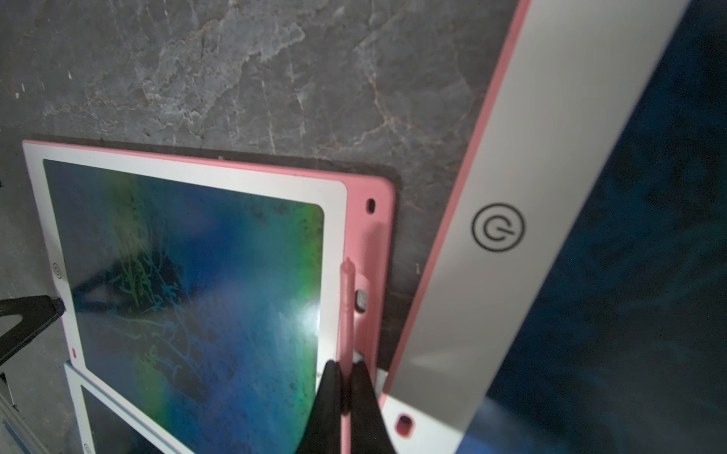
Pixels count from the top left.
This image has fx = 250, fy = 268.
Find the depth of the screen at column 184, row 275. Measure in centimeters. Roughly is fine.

It's 14 cm away.

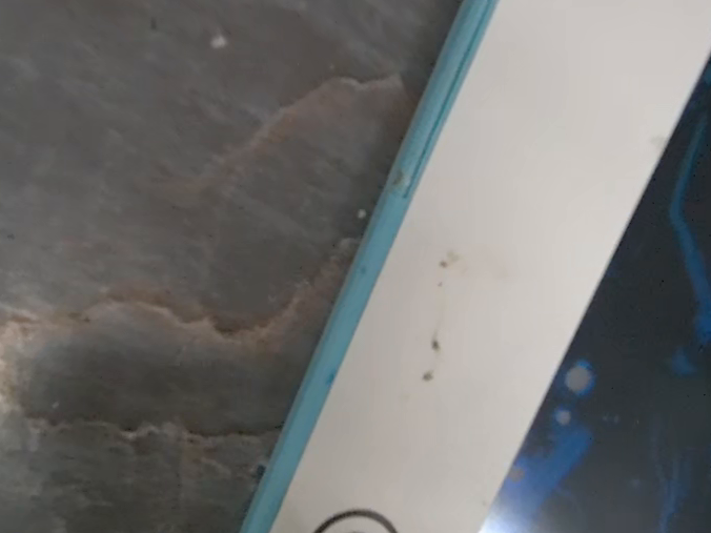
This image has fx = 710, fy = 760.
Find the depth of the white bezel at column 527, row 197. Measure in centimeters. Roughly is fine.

It's 9 cm away.

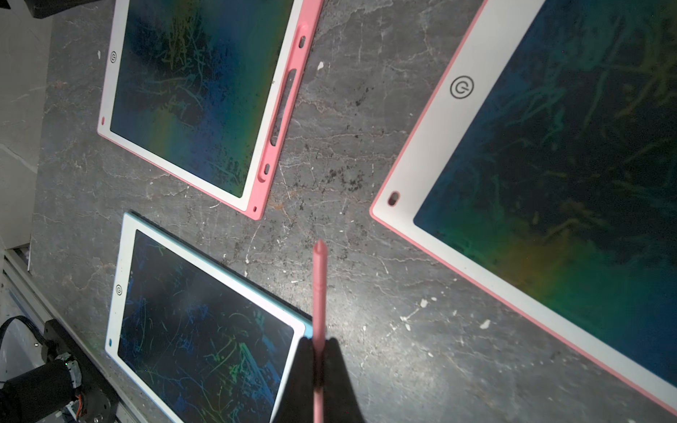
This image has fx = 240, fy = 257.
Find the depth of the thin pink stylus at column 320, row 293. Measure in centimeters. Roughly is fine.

It's 9 cm away.

